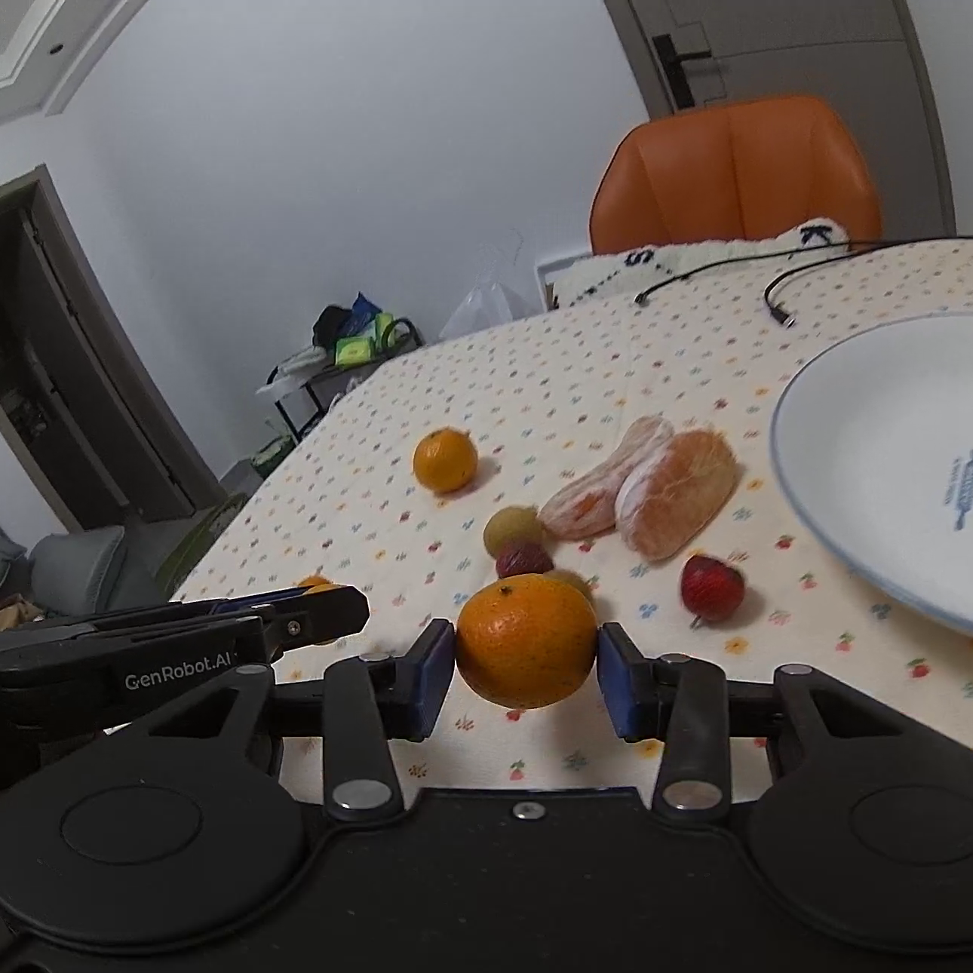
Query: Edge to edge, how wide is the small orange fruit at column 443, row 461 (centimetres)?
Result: about 3.9cm
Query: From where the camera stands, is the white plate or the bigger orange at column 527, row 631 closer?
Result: the bigger orange
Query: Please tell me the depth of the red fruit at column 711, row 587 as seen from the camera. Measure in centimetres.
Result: about 18.6cm
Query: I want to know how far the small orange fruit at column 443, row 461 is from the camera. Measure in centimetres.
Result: about 32.4cm
